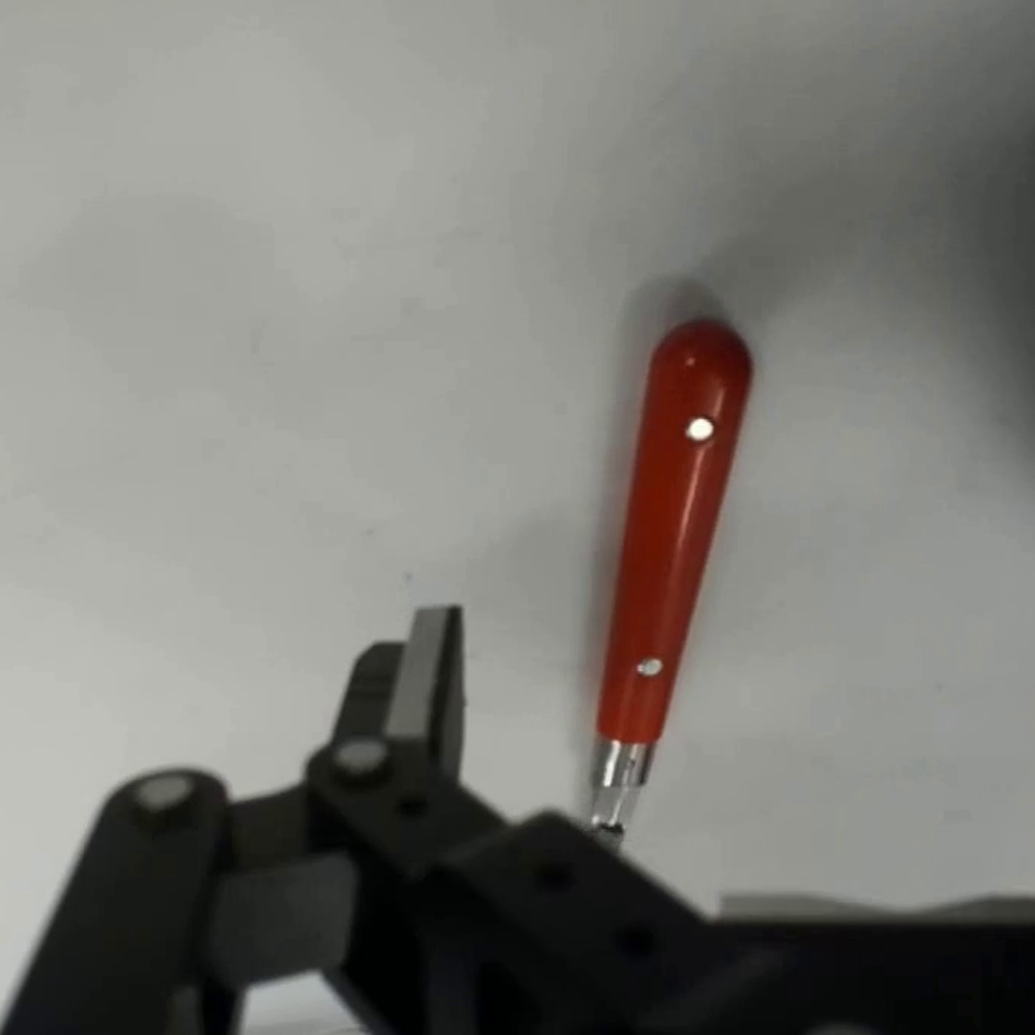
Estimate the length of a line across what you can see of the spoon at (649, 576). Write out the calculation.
True size: about 1.6 cm
Edge pixels: (614, 570), (699, 586)
Size in pixels = sqrt((699 - 614)^2 + (586 - 570)^2) = 86 px
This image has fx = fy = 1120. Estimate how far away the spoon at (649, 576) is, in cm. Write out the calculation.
Distance from the camera = focal length * true size / size in pixels = 1120 * 1.6 / 86 = 20.8 cm
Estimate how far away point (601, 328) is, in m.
0.193
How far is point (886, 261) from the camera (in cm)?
19.2
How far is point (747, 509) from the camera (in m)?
0.212
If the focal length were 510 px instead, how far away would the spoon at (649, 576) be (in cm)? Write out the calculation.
Distance from the camera = focal length * true size / size in pixels = 510 * 1.6 / 86 = 9.5 cm
